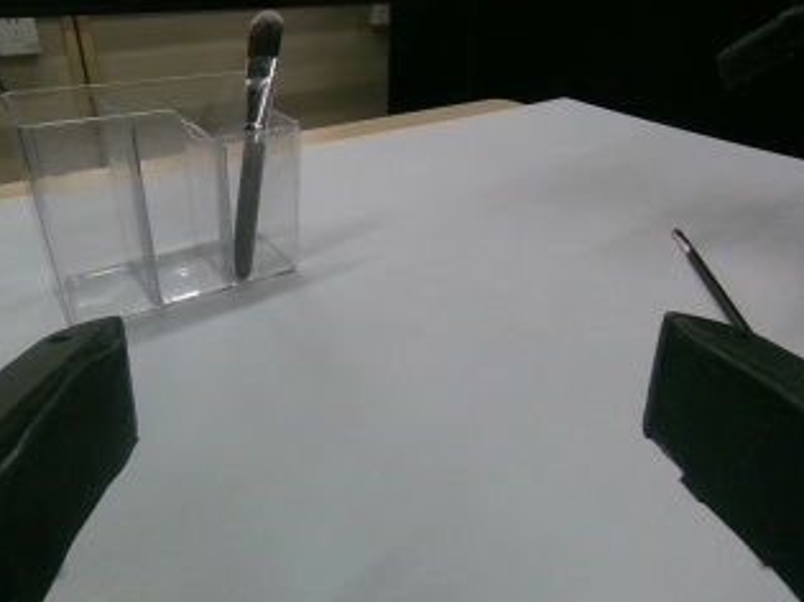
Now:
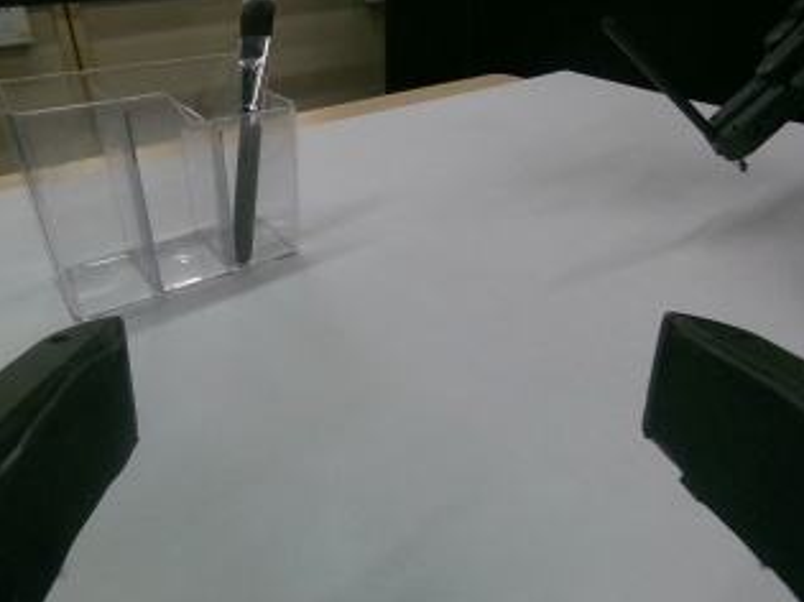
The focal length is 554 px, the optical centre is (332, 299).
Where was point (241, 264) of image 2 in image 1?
[240, 279]
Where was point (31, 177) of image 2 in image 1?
[36, 187]
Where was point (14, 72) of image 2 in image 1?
[21, 82]
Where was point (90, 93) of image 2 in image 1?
[97, 106]
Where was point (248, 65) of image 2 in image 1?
[254, 84]
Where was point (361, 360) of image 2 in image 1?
[356, 379]
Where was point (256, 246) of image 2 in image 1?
[256, 261]
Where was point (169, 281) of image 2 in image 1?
[168, 294]
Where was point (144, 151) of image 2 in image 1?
[148, 164]
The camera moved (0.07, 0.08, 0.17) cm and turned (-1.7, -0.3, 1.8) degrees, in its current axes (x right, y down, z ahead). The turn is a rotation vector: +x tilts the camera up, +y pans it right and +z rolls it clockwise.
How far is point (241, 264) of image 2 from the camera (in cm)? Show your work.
Same point in image 1: (240, 279)
Lens distortion: small
Corrected for the turn = (240, 279) rotated by (1.7, 0.3, -1.8) degrees = (242, 265)
Shift in x = 242 - 241 = 1 px, too small to triangulate
Depth by eye: about 30.0 cm
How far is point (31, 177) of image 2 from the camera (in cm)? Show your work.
Same point in image 1: (36, 187)
Lens distortion: small
Corrected for the turn = (36, 187) rotated by (1.7, 0.3, -1.8) degrees = (34, 179)
Shift in x = 34 - 31 = 3 px, too small to triangulate
Depth by eye: about 22.4 cm
